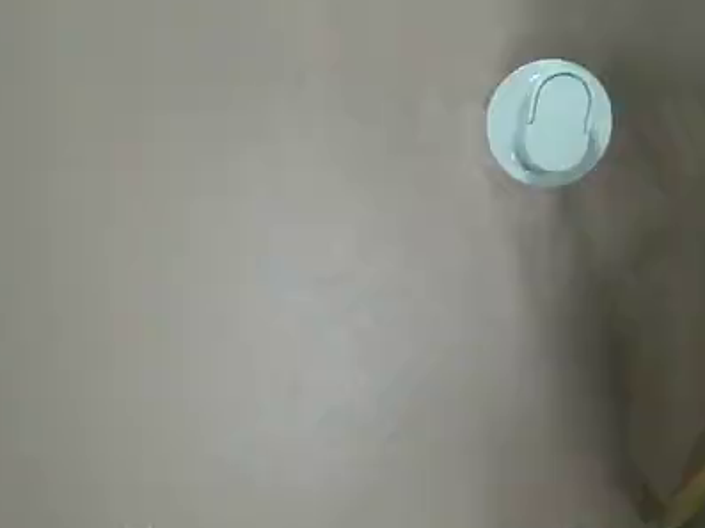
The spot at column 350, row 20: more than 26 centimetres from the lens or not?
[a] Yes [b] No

a

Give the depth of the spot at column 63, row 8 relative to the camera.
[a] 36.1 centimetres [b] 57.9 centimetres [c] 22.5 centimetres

b

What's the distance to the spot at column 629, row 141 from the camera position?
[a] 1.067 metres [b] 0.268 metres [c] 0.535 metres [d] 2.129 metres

c

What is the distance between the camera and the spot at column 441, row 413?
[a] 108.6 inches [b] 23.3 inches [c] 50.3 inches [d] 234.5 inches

b

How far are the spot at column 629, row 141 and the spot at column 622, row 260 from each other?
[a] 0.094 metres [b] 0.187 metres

a

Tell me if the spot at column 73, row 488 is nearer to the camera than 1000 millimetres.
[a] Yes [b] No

a

